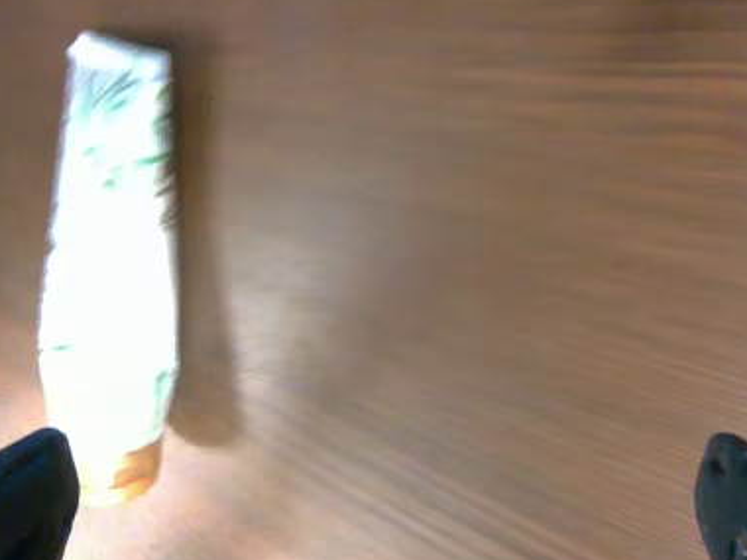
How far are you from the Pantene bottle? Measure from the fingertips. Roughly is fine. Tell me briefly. 9 inches.
